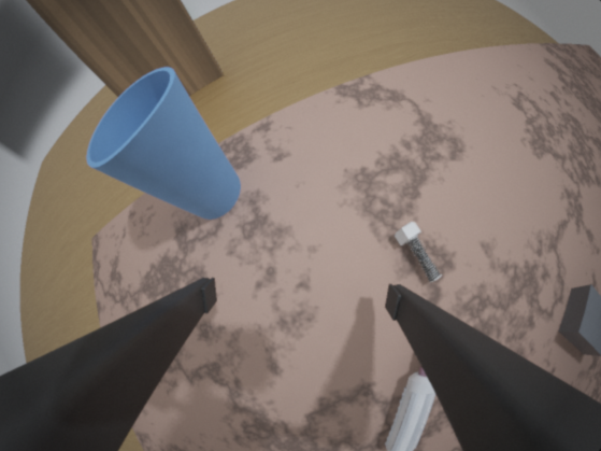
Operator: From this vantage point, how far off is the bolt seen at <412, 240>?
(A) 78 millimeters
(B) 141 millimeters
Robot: (B) 141 millimeters
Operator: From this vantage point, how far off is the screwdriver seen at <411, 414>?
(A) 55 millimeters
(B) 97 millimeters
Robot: (B) 97 millimeters
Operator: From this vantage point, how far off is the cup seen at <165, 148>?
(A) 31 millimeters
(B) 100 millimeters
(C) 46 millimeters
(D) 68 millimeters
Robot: (B) 100 millimeters
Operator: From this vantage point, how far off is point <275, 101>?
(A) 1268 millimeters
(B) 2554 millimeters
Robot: (A) 1268 millimeters
